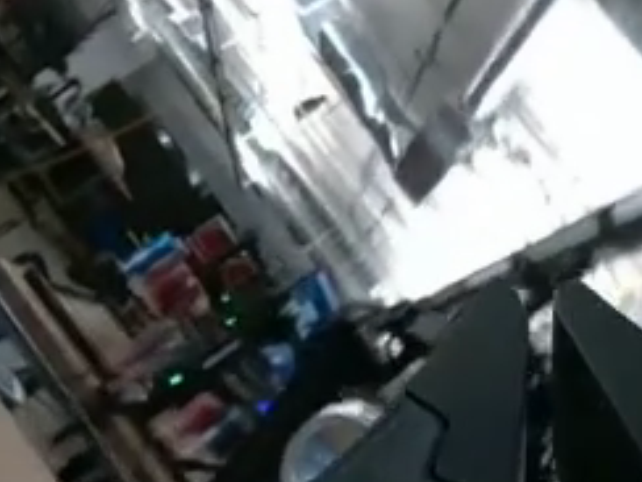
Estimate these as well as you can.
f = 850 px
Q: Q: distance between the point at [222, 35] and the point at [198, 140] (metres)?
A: 0.68
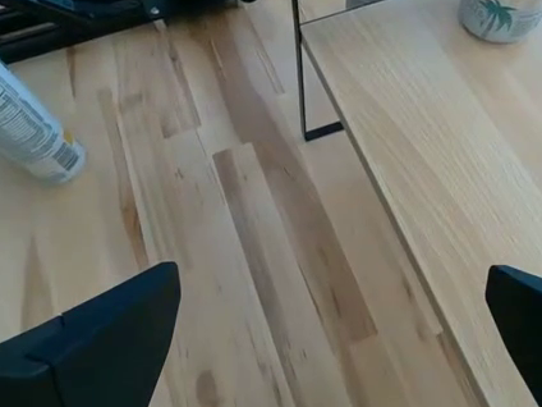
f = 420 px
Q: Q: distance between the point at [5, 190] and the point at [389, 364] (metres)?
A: 0.42
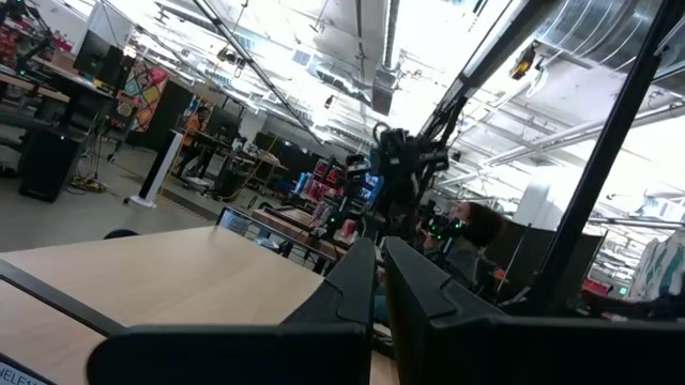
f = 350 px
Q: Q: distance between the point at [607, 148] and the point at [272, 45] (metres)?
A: 5.53
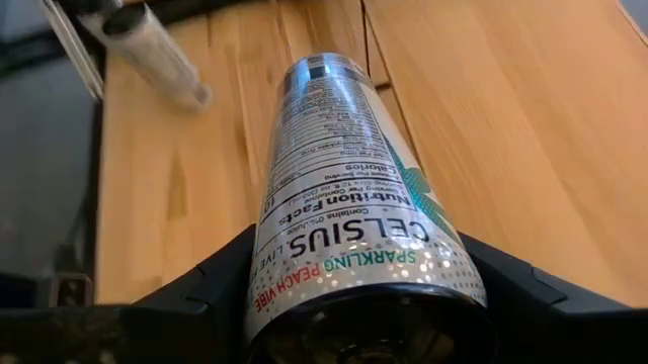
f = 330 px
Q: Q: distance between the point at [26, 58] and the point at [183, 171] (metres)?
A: 0.42
